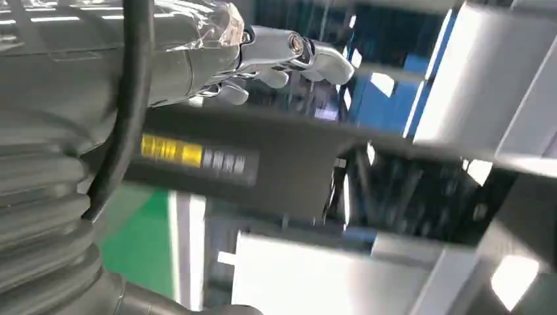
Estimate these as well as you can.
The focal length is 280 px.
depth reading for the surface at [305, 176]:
0.409 m
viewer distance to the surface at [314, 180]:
0.409 m
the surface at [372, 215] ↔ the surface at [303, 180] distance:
0.115 m
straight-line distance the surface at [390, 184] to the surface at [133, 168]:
0.394 m
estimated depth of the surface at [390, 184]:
0.394 m
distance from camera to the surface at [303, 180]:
0.412 m
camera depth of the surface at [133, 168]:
0.448 m
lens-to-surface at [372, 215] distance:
0.416 m
